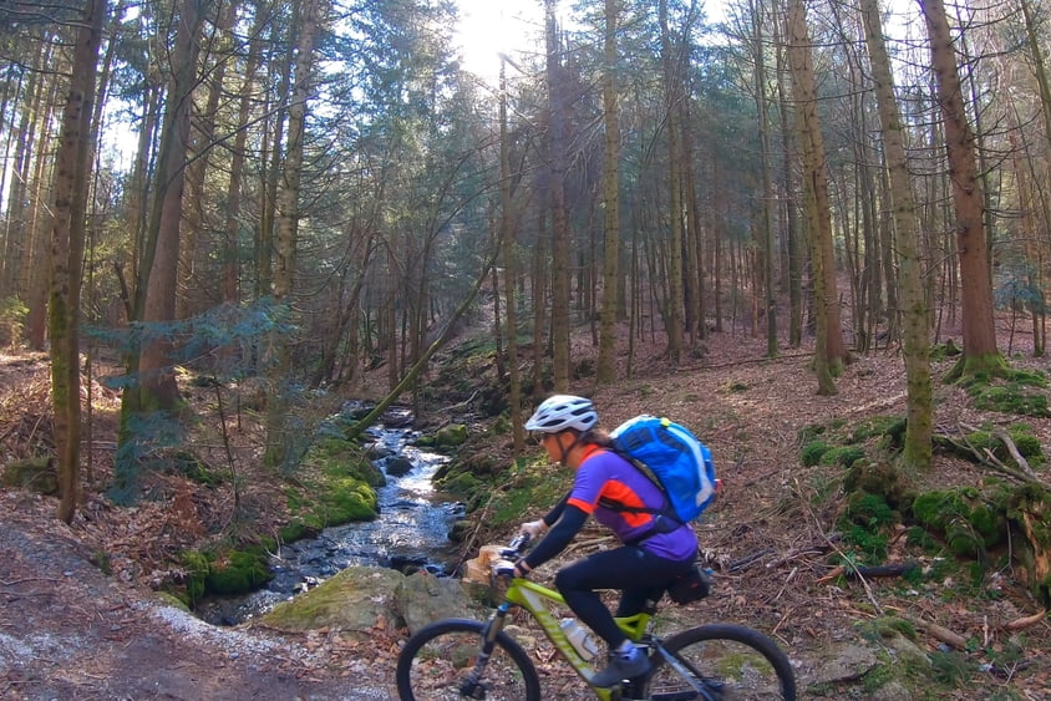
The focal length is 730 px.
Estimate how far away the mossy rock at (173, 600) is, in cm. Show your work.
Edge pixels: (154, 594), (190, 608)
True size ≈ 37.8 cm
Size in the image = √((190 - 154)² + (608 - 594)²) = 39 px
Depth = focal length × true size / size in the image = 730 × 37.8 / 39 = 707.5 cm
